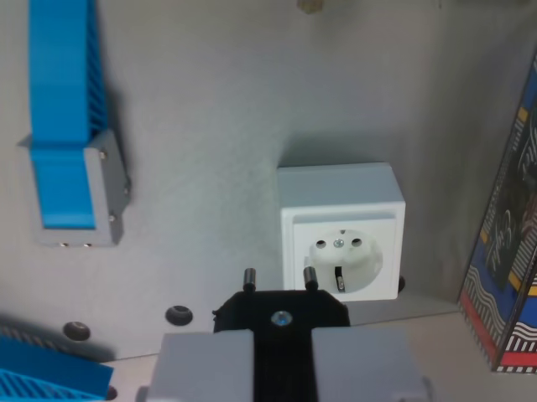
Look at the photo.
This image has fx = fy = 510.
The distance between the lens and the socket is 25 cm.
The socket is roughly 6 cm across.
